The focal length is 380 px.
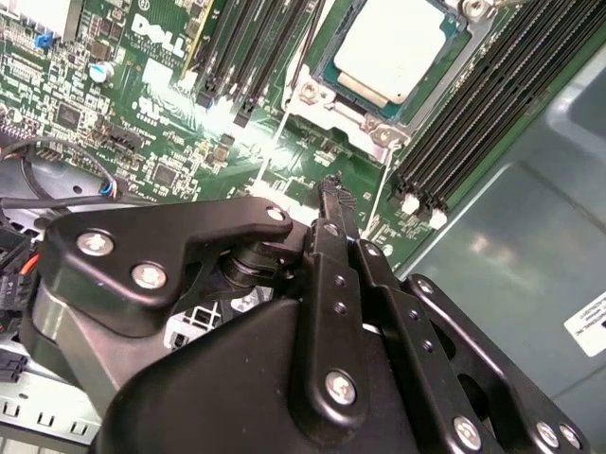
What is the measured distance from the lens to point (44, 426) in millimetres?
220

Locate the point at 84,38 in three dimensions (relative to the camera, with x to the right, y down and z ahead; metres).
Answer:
(-0.107, -0.092, 0.182)

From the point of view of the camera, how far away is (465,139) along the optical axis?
0.674 feet

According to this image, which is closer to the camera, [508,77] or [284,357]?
[284,357]

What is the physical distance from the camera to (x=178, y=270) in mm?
76

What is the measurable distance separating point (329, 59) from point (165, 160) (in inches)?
4.26

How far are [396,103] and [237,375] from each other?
0.537ft

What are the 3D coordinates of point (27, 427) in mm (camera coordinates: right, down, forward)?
(-162, 120, 220)

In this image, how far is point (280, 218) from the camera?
4.72 inches

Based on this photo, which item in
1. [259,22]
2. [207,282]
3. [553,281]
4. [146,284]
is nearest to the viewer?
[146,284]

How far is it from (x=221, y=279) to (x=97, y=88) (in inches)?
5.81

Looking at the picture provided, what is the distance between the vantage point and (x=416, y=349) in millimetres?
84

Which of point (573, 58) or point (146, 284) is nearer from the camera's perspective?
point (146, 284)

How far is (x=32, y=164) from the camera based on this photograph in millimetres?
234

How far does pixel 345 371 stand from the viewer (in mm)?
68

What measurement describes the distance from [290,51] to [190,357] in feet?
0.531

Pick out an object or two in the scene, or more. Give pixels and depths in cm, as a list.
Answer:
- silvery square cpu (393, 48): 17.7 cm

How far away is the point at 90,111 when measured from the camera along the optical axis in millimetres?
202
